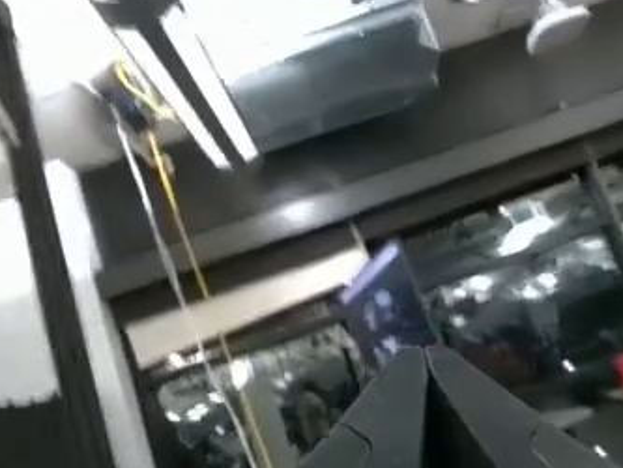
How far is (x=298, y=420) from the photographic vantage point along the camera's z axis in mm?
3647

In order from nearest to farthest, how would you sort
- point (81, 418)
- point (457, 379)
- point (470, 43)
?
1. point (457, 379)
2. point (81, 418)
3. point (470, 43)

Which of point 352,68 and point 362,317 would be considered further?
point 352,68

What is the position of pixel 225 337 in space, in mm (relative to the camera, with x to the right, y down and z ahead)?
(-518, 642, 3795)

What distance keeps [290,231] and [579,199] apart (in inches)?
74.62

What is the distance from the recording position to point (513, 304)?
12.519 ft

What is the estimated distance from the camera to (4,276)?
3.991 meters

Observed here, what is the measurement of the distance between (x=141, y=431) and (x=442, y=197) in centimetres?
236.2

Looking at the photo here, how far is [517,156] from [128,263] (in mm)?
2525

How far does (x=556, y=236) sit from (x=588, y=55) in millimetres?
1221

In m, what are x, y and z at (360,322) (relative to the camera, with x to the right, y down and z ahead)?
(0.140, 0.250, 1.701)

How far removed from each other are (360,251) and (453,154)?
2.851 feet

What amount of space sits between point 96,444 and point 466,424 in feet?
2.581

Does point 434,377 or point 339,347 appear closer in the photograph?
point 434,377

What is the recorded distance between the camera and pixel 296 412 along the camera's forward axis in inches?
144.03

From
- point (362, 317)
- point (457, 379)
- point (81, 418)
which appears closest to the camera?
point (457, 379)

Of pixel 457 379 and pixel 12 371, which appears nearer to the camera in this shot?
pixel 457 379

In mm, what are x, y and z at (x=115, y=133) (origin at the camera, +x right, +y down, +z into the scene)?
(-1211, -619, 3983)

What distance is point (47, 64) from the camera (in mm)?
3268

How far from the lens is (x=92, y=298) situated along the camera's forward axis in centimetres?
383.7

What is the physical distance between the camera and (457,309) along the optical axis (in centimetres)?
386.8

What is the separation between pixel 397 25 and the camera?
3260mm

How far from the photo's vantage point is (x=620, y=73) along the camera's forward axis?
3872 mm
